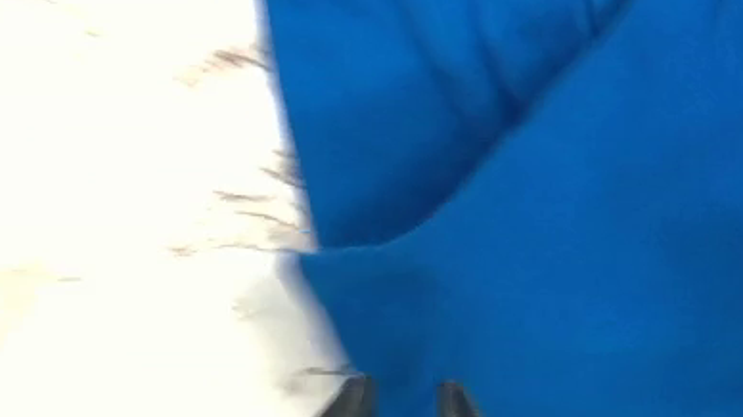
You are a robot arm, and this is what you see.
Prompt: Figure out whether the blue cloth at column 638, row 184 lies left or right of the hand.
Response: right

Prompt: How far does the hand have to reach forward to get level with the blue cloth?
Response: ~4.0 in

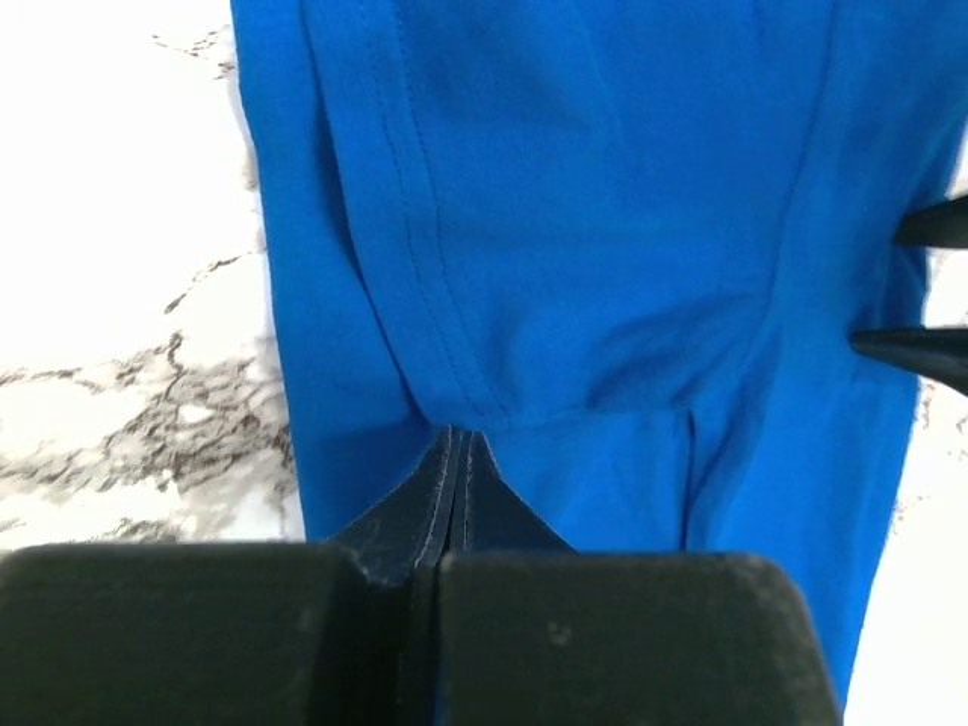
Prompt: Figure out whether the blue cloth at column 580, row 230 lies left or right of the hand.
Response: right

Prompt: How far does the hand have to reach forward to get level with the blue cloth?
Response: ~1.6 in

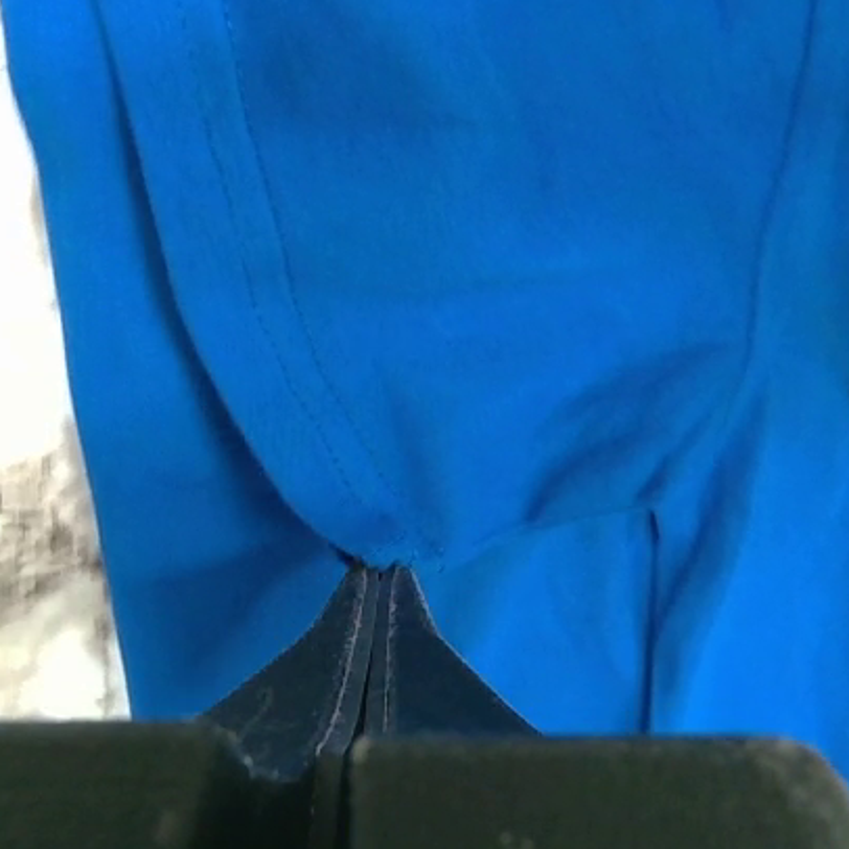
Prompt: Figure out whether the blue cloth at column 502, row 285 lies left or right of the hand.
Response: right

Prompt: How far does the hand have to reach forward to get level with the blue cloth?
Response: ~2.0 in

